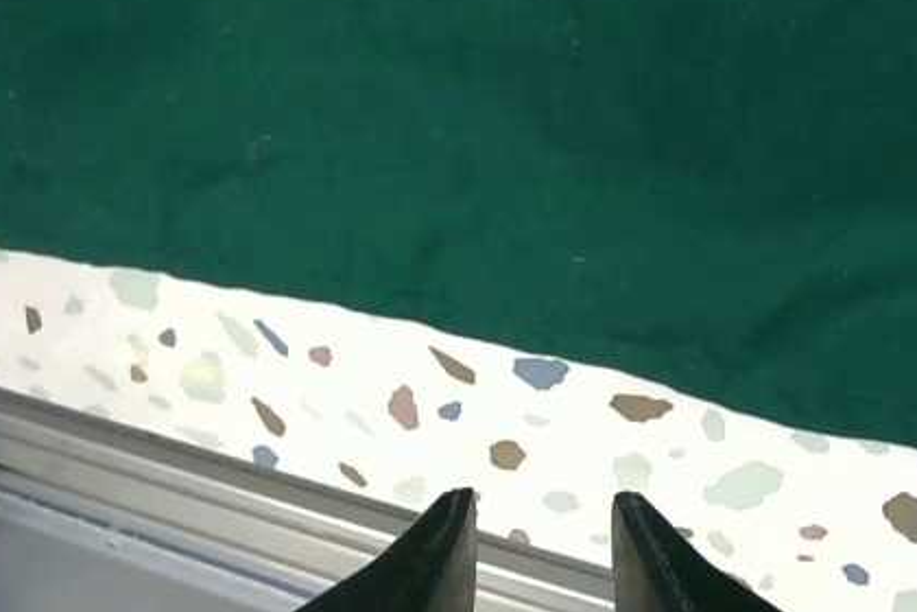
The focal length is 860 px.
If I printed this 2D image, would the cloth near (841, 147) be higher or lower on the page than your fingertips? In the 2D image, the cloth near (841, 147) appears higher than the fingertips.
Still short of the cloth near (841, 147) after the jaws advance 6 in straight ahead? no
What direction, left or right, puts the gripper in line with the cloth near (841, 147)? Relative to the end effector, the cloth near (841, 147) falls on the right.
